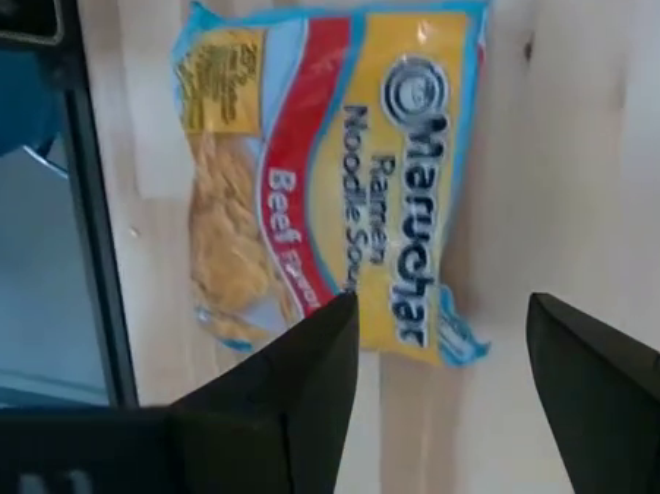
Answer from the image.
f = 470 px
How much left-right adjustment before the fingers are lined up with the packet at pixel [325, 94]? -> Left 35 millimetres.
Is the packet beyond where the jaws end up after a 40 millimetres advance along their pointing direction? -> Yes.
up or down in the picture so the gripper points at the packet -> Up.
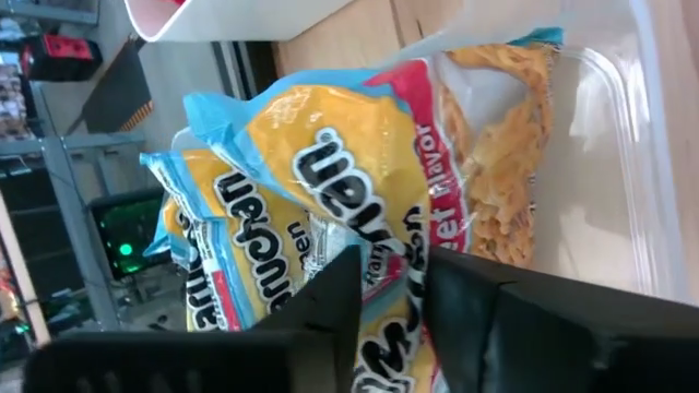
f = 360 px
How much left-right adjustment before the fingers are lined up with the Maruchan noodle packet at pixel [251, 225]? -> Left 48 millimetres.
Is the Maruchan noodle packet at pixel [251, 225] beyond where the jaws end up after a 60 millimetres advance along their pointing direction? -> No.
